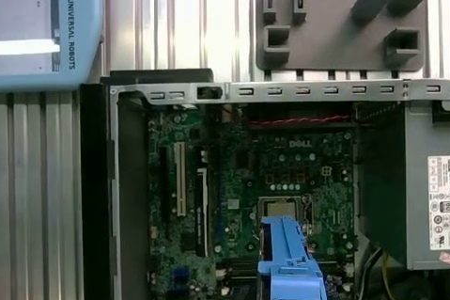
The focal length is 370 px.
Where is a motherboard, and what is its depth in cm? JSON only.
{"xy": [225, 171], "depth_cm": 44.3}
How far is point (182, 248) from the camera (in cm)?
44.0
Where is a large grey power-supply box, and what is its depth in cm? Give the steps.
Pixel: (430, 168)
Opposite edges: (429, 104), (432, 268)
Size in the image = √((432 − 429)² + (268 − 104)²) = 164 px
Real size ≈ 13.6 cm
Distance from the camera = focal length × real size / size in the image = 370 × 13.6 / 164 = 30.7 cm
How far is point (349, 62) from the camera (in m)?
0.456
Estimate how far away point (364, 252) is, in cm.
45.5
